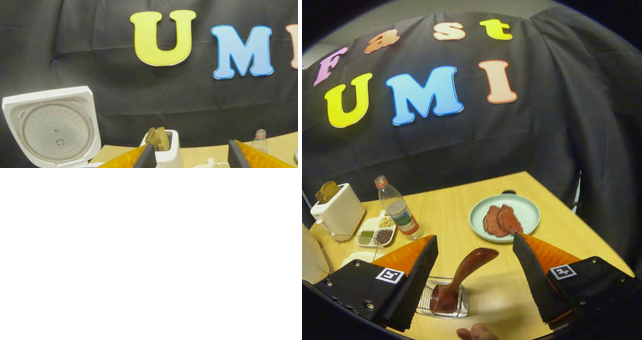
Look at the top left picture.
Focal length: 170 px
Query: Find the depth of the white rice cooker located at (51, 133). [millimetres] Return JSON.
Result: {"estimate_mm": 412}
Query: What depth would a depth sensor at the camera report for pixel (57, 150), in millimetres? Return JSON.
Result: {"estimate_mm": 433}
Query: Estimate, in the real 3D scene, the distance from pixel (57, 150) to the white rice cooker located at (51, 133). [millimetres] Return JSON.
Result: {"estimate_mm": 70}
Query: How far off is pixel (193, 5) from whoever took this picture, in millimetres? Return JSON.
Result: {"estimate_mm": 855}
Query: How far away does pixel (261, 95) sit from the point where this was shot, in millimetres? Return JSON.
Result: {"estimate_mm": 839}
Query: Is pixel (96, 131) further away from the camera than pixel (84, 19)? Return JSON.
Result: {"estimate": false}
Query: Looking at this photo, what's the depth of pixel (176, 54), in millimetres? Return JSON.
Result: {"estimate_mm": 907}
